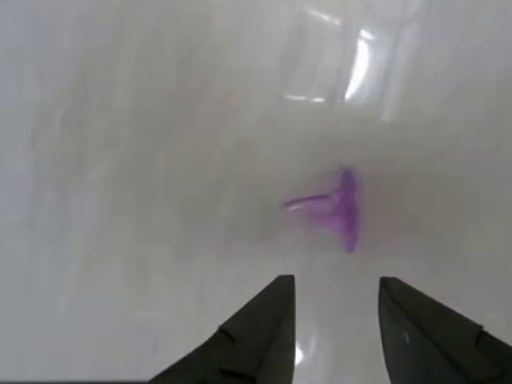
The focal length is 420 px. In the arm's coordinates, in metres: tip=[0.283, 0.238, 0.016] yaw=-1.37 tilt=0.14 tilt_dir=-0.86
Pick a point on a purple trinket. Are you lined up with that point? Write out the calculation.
Purple trinket: pixel (336, 208)
Spot straight below the gripper: (327, 268)
Gap right in the image ≈ 0.003 m
Gap up in the image ≈ 0.019 m
Image right, in the arm's axes = (cos(yaw), sin(yaw)) = (cos(-1.37), sin(-1.37)) = (0.199, -0.980)
Image up, in the arm's axes = (-sin(yaw), cos(yaw)) = (0.980, 0.199)
Move = gap right × image right + gap up × image up = 0.003 × (0.199, -0.980) + 0.019 × (0.980, 0.199) = (0.019, 0.001) m
Target = tip + move = (0.283, 0.238) + (0.019, 0.001) = (0.302, 0.239) m
Length of the move = √(0.019² + 0.001²) = 0.019 m
Lined up (within 0.02 m)? 0.019 < 0.02, so yes
